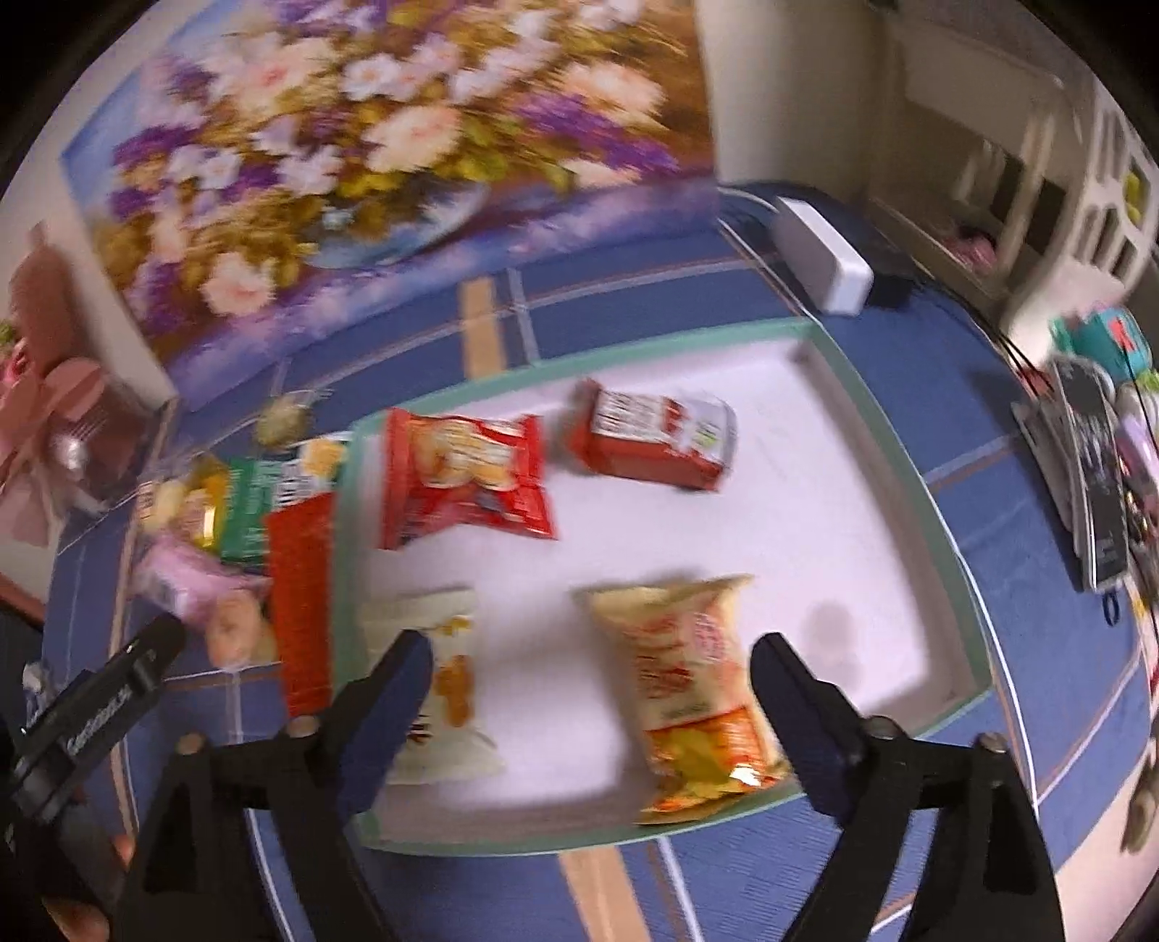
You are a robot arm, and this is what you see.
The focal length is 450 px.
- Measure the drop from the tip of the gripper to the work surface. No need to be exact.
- The drop is 0.07 m.
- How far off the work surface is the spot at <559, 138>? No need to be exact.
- Its height is 0.11 m.
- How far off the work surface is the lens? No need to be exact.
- It's 0.20 m up.
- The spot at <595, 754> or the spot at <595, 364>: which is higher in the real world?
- It's the spot at <595, 364>.
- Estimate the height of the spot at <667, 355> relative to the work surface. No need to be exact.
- Its height is 0.02 m.
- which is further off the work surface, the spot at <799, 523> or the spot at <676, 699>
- It's the spot at <676, 699>.
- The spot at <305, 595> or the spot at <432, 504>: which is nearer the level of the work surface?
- It's the spot at <305, 595>.
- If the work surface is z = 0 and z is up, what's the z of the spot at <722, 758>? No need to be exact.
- Its height is 0.04 m.
